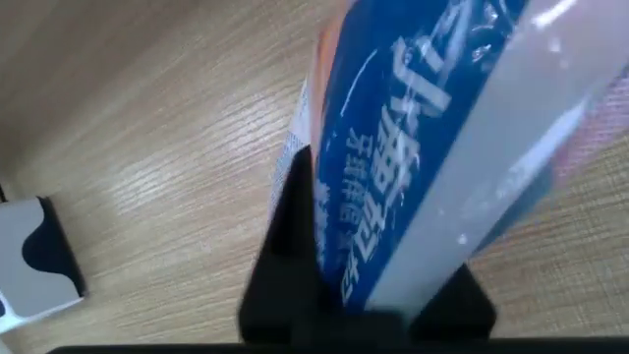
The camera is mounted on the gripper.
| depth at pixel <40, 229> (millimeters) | 229 |
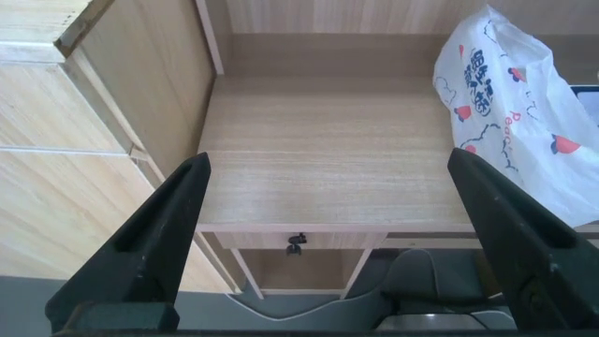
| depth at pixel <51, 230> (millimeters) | 547 |
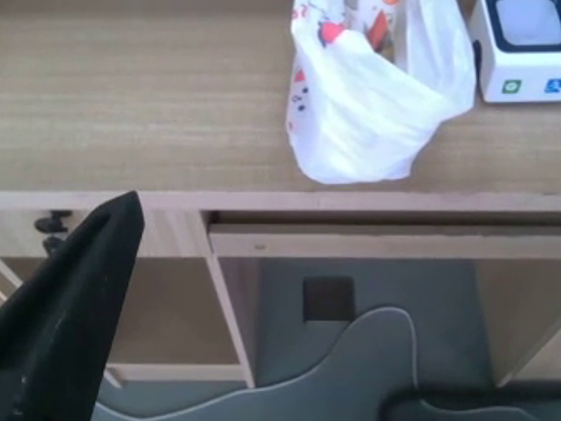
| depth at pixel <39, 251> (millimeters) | 563 |
